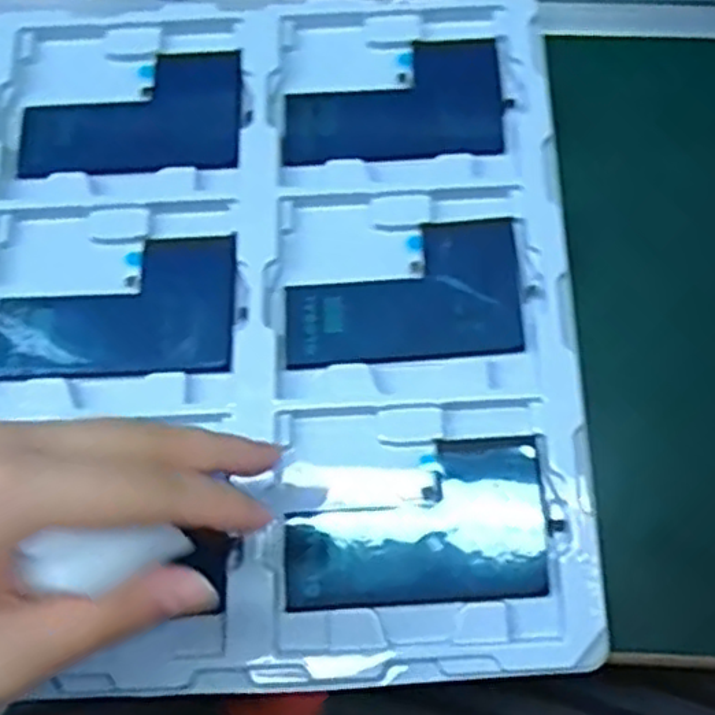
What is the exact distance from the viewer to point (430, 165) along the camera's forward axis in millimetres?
390

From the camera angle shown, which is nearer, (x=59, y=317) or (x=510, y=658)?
(x=510, y=658)

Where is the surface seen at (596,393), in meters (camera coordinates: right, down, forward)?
(0.128, 0.019, 0.433)

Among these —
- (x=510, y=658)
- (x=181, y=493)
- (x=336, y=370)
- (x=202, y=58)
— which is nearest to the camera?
(x=181, y=493)

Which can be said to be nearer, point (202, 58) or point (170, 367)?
point (170, 367)

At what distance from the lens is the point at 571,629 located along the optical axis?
0.329m

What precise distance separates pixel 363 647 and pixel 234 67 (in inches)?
11.18

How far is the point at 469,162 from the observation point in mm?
389

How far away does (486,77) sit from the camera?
0.398m

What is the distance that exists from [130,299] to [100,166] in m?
0.074

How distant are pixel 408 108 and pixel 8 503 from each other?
259 millimetres

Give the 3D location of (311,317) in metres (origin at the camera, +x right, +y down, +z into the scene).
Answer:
(-0.020, -0.019, 0.376)

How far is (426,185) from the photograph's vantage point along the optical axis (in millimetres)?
386

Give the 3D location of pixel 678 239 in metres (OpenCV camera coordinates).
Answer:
(0.166, -0.061, 0.408)

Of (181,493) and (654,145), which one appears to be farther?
(654,145)

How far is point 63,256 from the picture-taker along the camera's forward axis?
1.314 feet

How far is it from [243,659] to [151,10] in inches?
12.75

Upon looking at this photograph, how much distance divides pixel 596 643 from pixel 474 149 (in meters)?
0.227

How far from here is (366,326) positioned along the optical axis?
37.4cm

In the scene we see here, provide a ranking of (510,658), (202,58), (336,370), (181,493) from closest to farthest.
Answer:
(181,493), (510,658), (336,370), (202,58)

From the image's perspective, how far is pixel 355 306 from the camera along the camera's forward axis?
377 millimetres

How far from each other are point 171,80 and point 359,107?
0.098 m

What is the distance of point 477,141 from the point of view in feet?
1.285
